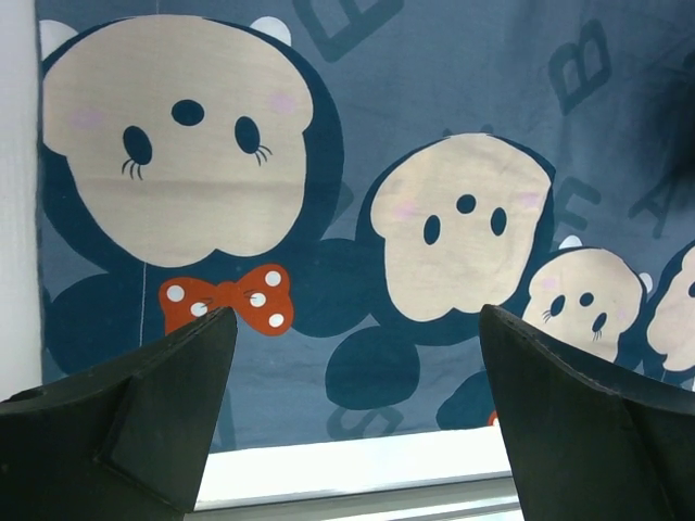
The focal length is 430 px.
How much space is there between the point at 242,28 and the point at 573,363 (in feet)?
0.701

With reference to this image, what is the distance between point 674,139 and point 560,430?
1.149 feet

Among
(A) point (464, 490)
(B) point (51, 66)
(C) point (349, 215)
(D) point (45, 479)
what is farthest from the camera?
(A) point (464, 490)

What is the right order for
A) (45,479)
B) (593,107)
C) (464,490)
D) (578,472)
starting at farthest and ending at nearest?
(464,490)
(593,107)
(578,472)
(45,479)

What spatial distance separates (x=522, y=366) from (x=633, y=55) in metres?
0.298

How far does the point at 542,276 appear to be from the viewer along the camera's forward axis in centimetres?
33.3

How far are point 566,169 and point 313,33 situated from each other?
203mm

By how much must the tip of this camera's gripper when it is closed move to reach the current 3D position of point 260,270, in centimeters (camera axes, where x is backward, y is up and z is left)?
(-10.7, 1.3, 5.7)

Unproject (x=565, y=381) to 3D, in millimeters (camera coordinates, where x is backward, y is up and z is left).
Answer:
(-87, -25, -44)

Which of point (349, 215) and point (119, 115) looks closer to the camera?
point (119, 115)

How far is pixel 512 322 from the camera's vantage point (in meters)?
0.123

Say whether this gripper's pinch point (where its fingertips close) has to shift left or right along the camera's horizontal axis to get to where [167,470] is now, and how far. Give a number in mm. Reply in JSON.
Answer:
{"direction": "left", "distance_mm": 44}

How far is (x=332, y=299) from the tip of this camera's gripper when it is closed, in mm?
130

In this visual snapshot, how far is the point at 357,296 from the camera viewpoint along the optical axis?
284 mm

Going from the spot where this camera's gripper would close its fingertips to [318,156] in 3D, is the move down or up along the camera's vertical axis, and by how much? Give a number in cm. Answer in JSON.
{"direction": "up", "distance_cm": 8.0}

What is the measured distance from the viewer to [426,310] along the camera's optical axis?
306 millimetres

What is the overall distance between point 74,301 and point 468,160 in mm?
249

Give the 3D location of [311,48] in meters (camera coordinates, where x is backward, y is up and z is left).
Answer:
(-0.227, 0.115, 0.023)

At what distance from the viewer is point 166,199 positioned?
22.7cm

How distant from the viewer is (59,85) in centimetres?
19.7

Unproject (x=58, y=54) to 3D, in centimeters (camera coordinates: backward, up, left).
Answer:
(-19.4, 9.5, 13.6)

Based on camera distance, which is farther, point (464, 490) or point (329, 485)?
point (464, 490)

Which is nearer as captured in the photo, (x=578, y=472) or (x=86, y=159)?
(x=578, y=472)

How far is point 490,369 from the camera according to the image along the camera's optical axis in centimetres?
13.7

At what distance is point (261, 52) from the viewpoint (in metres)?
0.220

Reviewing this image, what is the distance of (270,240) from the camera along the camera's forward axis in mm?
252

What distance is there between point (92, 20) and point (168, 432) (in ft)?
0.640
